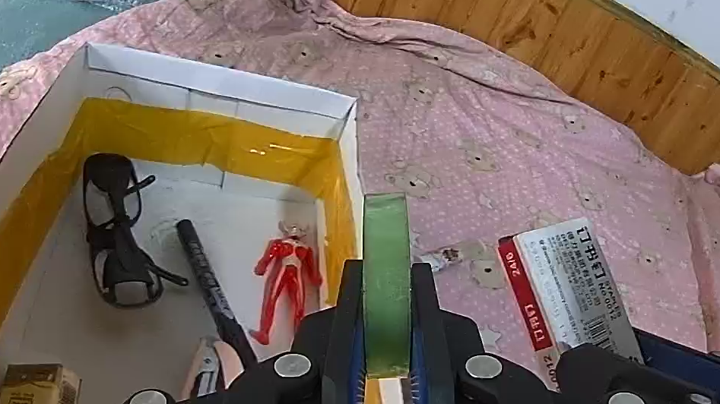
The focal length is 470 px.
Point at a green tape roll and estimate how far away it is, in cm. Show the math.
Location: (386, 278)
Edges: (363, 286), (410, 286)
Apparent span = 410 - 363 = 47 px
True span ≈ 1.0 cm
Depth = focal length × true span / apparent span = 470 × 1.0 / 47 = 10.0 cm
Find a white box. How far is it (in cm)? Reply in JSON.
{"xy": [226, 88], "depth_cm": 33.7}
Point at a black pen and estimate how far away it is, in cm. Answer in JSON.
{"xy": [207, 278], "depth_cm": 31.4}
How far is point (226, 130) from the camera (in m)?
0.362
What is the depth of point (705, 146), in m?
0.811
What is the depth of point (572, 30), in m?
0.715
